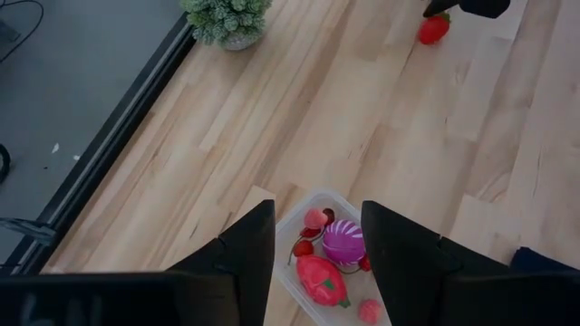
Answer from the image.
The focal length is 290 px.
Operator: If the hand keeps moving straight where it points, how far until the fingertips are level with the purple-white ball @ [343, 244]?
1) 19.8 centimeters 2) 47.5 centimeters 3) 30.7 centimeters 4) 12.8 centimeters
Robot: 1) 19.8 centimeters
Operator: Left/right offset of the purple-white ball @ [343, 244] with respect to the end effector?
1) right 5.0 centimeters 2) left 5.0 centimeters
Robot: 1) right 5.0 centimeters
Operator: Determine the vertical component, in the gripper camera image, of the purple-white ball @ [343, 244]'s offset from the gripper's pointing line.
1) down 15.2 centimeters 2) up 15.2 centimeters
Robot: 1) down 15.2 centimeters
